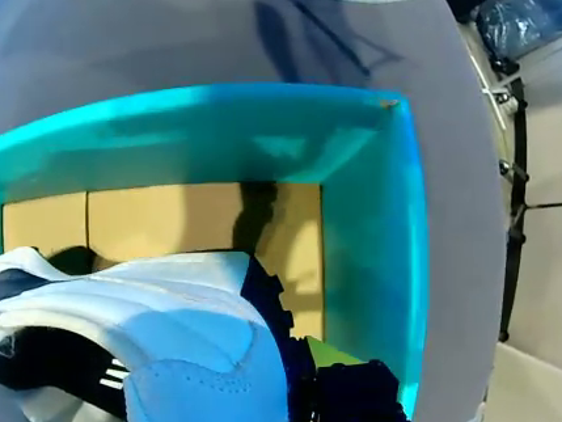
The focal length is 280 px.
When pixel column 510, row 203 and pixel column 53, row 93 are compared by camera distance, the farther is pixel column 510, row 203.
Straight-line distance, the cardboard floor at column 172, row 218 to pixel column 402, row 388: 20 cm.
In camera coordinates, the cardboard floor at column 172, row 218 has a depth of 22 cm.
Checking pixel column 402, row 388 against pixel column 447, row 191, the one with less depth is pixel column 402, row 388.
From the lens, pixel column 164, row 47 is about 24 cm away.
Measured from the camera, pixel column 67, row 97 is 22 cm away.
The scene depth at pixel column 427, row 207 is 24 cm.
As the crow flies, pixel column 53, row 93 to pixel column 164, row 47 is 15 cm.
